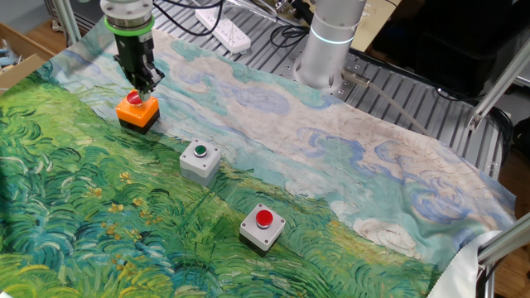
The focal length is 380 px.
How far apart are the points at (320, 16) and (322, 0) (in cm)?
4.0
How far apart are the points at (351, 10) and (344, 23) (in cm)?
3.9
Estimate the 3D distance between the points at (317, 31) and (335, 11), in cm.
8.7
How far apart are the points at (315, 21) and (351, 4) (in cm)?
12.1
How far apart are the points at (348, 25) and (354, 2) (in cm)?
6.8
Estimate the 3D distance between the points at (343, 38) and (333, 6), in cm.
10.0
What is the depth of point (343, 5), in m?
0.932
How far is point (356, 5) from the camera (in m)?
0.935
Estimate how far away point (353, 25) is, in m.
0.988
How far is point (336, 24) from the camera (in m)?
0.976
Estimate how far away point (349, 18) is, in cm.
96.3
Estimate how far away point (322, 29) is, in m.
1.005
